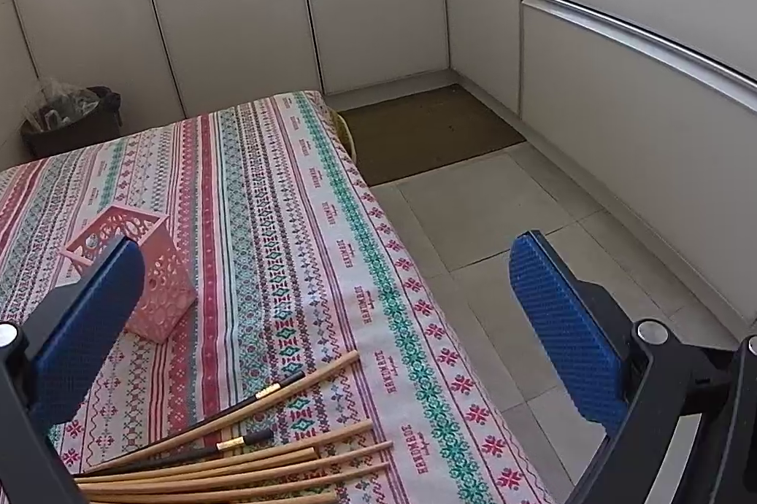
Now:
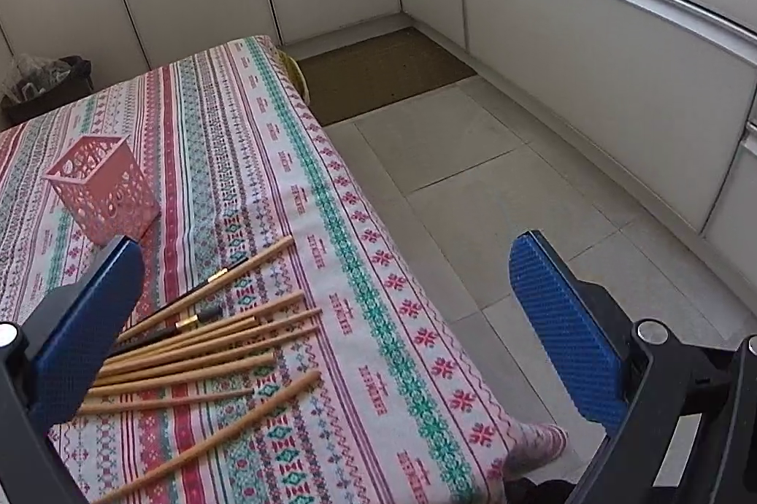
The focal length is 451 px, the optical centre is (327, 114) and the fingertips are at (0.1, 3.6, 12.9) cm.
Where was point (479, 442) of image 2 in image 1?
out of view
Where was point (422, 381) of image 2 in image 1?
out of view
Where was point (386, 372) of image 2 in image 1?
out of view
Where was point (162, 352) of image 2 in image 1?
[200, 477]
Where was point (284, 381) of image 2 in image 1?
out of view
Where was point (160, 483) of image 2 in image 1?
out of view
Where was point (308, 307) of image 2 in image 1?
[377, 440]
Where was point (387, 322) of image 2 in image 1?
[469, 462]
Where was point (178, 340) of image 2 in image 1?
[220, 465]
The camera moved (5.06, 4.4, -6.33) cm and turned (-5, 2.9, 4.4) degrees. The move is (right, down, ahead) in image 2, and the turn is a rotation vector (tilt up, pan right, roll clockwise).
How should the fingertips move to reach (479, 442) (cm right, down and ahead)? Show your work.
Same point in image 1: out of view, so can't triangulate
Depth by eye ≈ 20.7 cm
Right of the camera ≈ 9.2 cm
Down from the camera ≈ 19.8 cm
From the fingertips = (right, down, depth) - fingertips = (9.2, 19.8, 20.7) - (0.1, 3.6, 12.9) = (9.1, 16.2, 7.8) cm
Between the fingers? no
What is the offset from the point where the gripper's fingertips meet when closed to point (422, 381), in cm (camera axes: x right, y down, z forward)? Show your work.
Same point in image 1: out of view, so can't triangulate
Depth by eye ≈ 25.4 cm
Right of the camera ≈ 6.2 cm
Down from the camera ≈ 17.5 cm
From the fingertips = (right, down, depth) - fingertips = (6.2, 17.5, 25.4) - (0.1, 3.6, 12.9) = (6.1, 13.9, 12.5) cm
Between the fingers? no
